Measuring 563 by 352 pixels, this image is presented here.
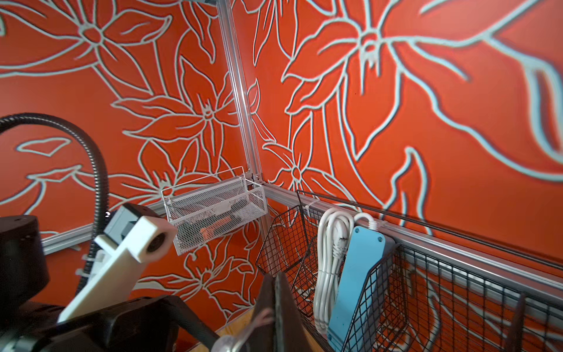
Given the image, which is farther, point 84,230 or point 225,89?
point 225,89

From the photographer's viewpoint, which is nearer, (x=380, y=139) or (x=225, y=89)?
(x=380, y=139)

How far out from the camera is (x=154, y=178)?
1.849 ft

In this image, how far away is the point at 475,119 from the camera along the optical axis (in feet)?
0.68

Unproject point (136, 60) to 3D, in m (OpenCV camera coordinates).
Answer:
(-0.364, -0.271, 0.515)

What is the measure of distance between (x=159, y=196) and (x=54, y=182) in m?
0.22

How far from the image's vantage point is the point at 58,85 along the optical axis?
447 millimetres

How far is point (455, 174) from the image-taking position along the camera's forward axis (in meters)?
0.23

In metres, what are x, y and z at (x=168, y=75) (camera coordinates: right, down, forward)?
(-0.303, -0.253, 0.556)

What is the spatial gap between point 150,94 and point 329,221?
553mm

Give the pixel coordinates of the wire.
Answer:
(325,270)

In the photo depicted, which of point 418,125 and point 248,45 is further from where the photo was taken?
point 248,45

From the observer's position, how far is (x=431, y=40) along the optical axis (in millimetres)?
219

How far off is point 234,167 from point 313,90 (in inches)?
15.29

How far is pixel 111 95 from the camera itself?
0.50 metres

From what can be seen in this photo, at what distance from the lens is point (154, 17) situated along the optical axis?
524 millimetres

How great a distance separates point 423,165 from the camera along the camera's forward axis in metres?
0.26

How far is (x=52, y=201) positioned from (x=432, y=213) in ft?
2.49
